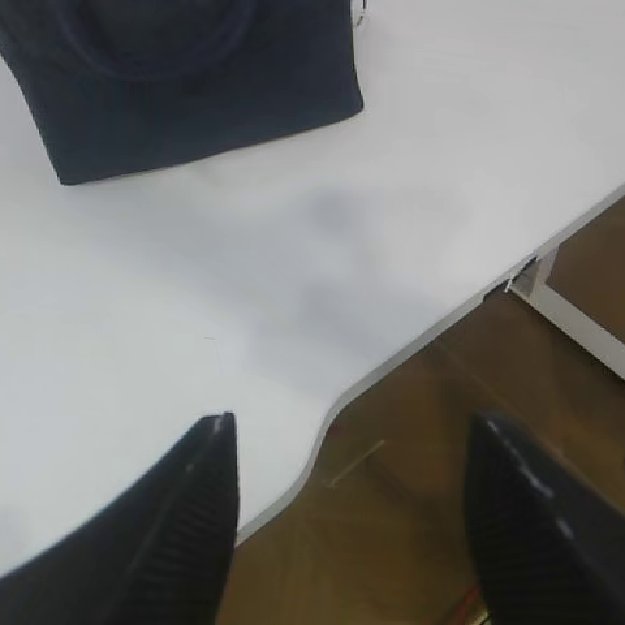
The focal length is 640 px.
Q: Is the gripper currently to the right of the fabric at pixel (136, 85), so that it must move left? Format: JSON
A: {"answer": true}
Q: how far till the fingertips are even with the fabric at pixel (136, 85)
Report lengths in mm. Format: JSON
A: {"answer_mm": 306}
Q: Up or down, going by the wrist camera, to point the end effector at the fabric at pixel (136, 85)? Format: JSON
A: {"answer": "up"}
